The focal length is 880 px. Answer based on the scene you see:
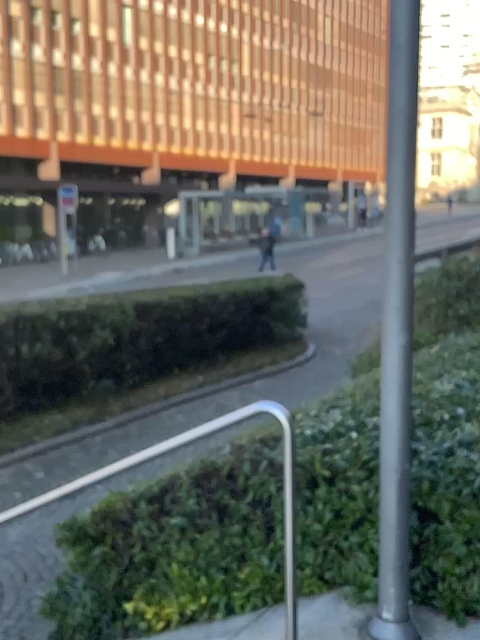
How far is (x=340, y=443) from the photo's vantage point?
3.96 meters

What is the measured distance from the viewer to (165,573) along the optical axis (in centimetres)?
429

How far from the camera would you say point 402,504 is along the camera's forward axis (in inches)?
132

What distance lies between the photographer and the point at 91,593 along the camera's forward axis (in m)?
4.64

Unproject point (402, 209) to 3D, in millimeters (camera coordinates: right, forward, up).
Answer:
(592, 3221, 401)

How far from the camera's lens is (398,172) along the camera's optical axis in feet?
10.5

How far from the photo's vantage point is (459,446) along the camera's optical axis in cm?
399

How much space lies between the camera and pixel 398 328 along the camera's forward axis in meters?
3.31

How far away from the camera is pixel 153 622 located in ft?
14.1

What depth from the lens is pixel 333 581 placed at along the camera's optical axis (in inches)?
149
